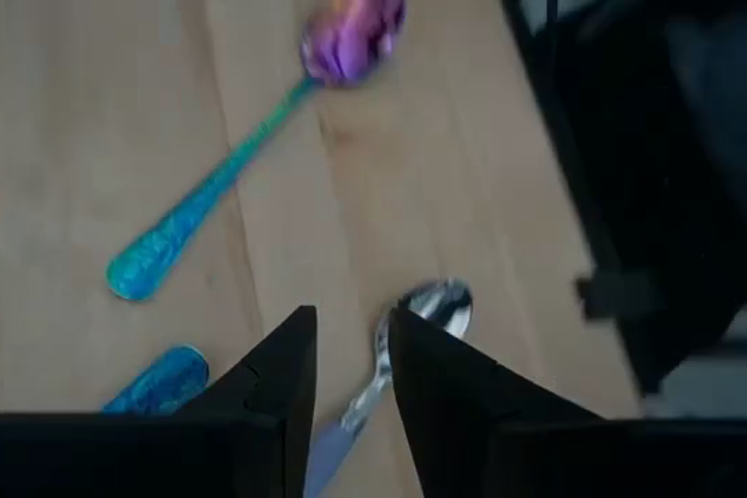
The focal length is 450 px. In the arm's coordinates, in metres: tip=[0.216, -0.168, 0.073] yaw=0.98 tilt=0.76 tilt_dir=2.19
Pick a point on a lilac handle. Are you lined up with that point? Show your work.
Lilac handle: at (334, 441)
Going straight down, the gripper lands at: (277, 366)
Offset right in the picture ≈ 0.024 m
Offset up in the picture ≈ -0.029 m
Picture right, in the arm's axes = (cos(yaw), sin(yaw)) = (cos(0.98), sin(0.98)) = (0.557, 0.830)
Picture up, in the arm's axes = (-sin(yaw), cos(yaw)) = (-0.830, 0.557)
Move = offset right * picture right + offset up * picture up = 0.024 * (0.557, 0.830) + (-0.029) * (-0.830, 0.557) = (0.037, 0.004) m
Target = tip + move = (0.216, -0.168) + (0.037, 0.004) = (0.253, -0.164) m
Distance to move = sqrt(0.037^2 + 0.004^2) = 0.037 m
Lined up (within 0.02 m)? 0.037 >= 0.02, so no
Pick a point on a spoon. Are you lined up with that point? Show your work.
Spoon: at (439, 299)
Going straight down, the gripper lands at: (277, 366)
Offset right in the picture ≈ 0.076 m
Offset up in the picture ≈ 0.033 m
Picture right, in the arm's axes = (cos(yaw), sin(yaw)) = (cos(0.98), sin(0.98)) = (0.557, 0.830)
Picture up, in the arm's axes = (-sin(yaw), cos(yaw)) = (-0.830, 0.557)
Move = offset right * picture right + offset up * picture up = 0.076 * (0.557, 0.830) + 0.033 * (-0.830, 0.557) = (0.015, 0.081) m
Target = tip + move = (0.216, -0.168) + (0.015, 0.081) = (0.231, -0.087) m
Distance to move = sqrt(0.015^2 + 0.081^2) = 0.082 m
Lined up (within 0.02 m)? 0.082 >= 0.02, so no
